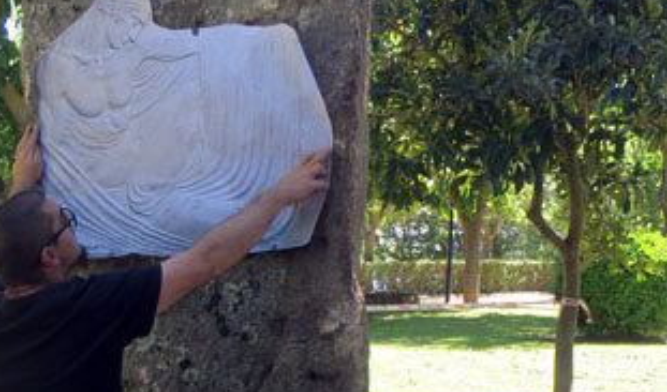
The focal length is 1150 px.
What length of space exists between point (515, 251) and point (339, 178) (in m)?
43.7

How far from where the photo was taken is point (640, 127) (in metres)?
8.96

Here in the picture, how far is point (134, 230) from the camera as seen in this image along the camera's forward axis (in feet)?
11.9

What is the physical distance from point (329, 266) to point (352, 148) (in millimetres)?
386

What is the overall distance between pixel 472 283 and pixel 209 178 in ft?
89.2

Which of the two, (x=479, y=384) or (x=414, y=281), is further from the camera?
(x=414, y=281)

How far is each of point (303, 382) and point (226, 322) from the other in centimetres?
30

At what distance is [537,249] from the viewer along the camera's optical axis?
1765 inches

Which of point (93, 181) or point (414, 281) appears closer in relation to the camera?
point (93, 181)

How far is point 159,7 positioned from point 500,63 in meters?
4.51

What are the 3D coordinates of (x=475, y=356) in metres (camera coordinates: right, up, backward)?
(1.91, -2.19, -15.92)

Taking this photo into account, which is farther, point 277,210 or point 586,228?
point 586,228

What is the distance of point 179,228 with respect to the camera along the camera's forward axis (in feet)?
11.6

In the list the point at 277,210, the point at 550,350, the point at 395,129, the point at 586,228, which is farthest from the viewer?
the point at 550,350

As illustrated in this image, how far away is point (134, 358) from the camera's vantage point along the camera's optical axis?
12.1 ft

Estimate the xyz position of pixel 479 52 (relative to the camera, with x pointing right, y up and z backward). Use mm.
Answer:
(1092, 1084, -8730)

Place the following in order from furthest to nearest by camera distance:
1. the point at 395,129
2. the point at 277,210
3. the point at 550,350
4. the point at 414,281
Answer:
the point at 414,281 → the point at 550,350 → the point at 395,129 → the point at 277,210

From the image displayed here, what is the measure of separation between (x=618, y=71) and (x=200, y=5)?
538 cm

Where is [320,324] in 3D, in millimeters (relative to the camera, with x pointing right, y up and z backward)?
(-42, -397, -3561)

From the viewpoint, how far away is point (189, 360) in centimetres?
362

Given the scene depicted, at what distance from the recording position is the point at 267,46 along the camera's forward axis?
11.6 ft

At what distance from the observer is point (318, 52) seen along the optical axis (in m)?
3.61

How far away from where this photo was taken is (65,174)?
3.80 m
